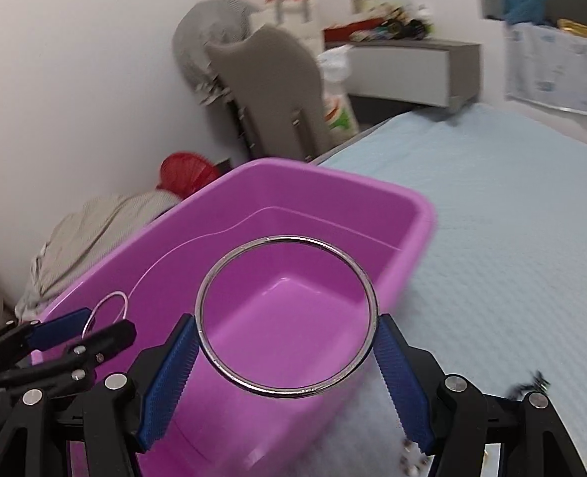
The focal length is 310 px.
I need the actual distance from the bed @ [535, 258] to the spot at pixel [523, 360], not the on-screen one. Answer in a sentence. -> The vector from the bed @ [535, 258] to the spot at pixel [523, 360] has a length of 204 mm.
depth from camera for the bed @ [535, 258]
Tell me briefly. -> Measured from the camera, the bed @ [535, 258] is 400 mm away.
What is the distance between the camera and the spot at pixel [204, 456]? Answer in a sentence. -> In this image, the depth of the spot at pixel [204, 456] is roughly 273 mm.
